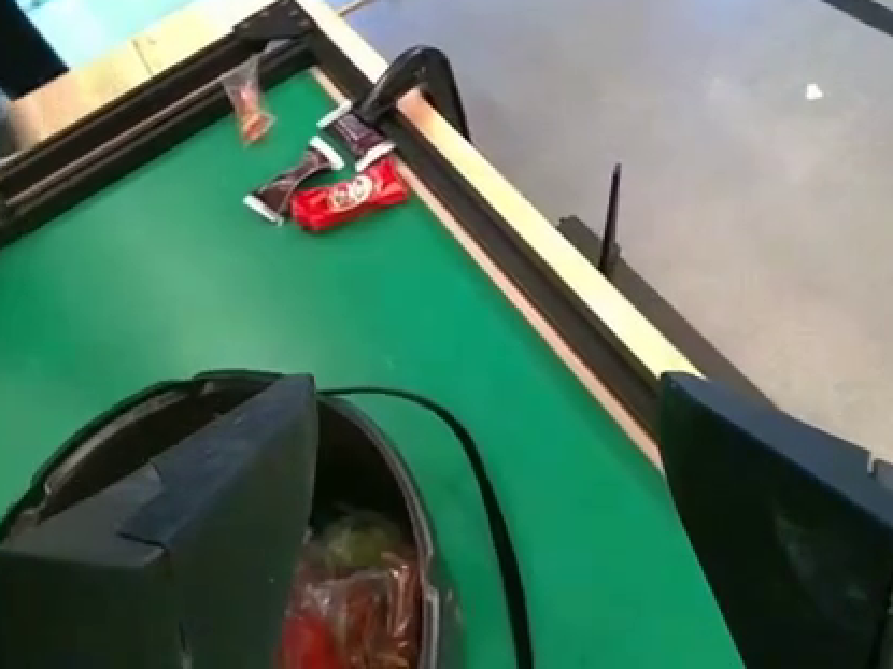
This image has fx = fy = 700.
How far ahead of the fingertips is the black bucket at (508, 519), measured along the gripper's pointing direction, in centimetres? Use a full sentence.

Counting only the direction the gripper points, the black bucket at (508, 519) is ahead of the jaw tips by 19.5 centimetres.

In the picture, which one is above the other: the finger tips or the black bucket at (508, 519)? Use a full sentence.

The finger tips appear above the black bucket at (508, 519) in the picture.

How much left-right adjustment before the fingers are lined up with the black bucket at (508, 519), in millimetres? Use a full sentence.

With respect to the gripper tips, the lateral displacement of the black bucket at (508, 519) is 29 millimetres to the right.

